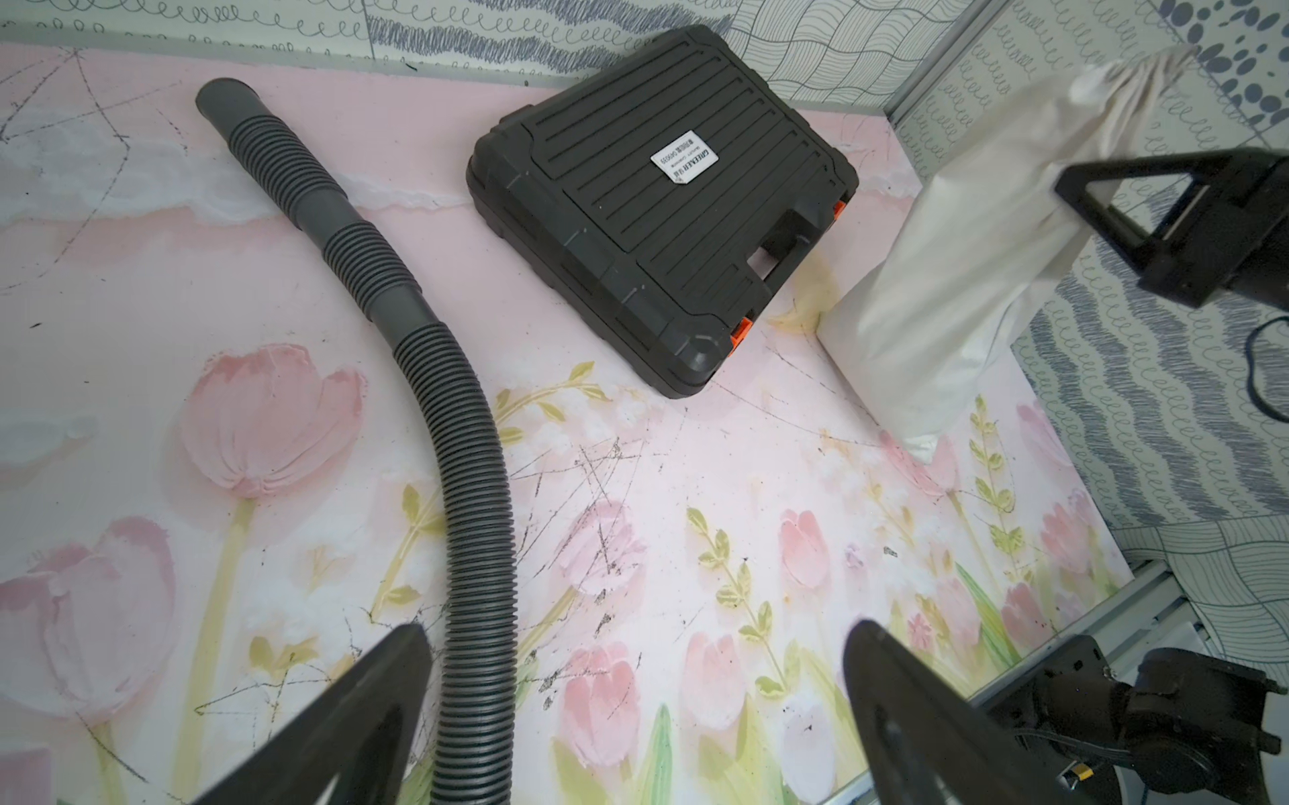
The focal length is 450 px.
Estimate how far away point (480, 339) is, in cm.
39.9
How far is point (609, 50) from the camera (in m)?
0.55
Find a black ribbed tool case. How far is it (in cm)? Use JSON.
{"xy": [664, 172], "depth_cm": 43.2}
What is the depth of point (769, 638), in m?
0.39
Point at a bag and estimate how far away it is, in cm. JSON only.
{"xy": [928, 320], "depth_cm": 39.6}
